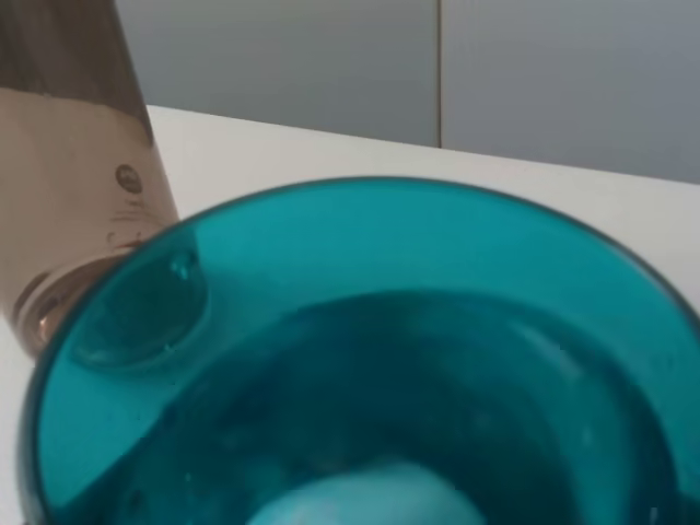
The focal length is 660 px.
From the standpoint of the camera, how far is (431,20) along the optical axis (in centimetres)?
40.6

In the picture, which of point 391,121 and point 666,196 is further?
point 391,121

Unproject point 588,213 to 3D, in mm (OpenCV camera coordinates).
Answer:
(86, -18, 245)

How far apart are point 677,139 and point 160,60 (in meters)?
0.365

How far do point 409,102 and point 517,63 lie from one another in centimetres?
7.9

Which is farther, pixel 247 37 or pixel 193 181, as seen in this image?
pixel 247 37

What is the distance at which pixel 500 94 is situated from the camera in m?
0.417

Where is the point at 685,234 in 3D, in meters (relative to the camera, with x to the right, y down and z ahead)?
(0.115, -0.010, 0.233)

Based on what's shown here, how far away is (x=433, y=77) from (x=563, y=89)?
0.082 metres

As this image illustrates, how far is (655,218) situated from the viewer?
24.0 centimetres

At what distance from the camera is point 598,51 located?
0.373 metres

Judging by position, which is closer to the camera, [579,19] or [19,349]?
[19,349]

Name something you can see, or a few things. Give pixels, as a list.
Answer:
- bottle [66, 164]
- cup [361, 361]

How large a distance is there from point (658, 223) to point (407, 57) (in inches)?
9.31

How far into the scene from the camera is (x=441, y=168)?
0.276 metres

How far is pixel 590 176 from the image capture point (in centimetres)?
26.1

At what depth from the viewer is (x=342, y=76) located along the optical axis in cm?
45.8

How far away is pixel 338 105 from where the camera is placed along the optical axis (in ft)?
1.557
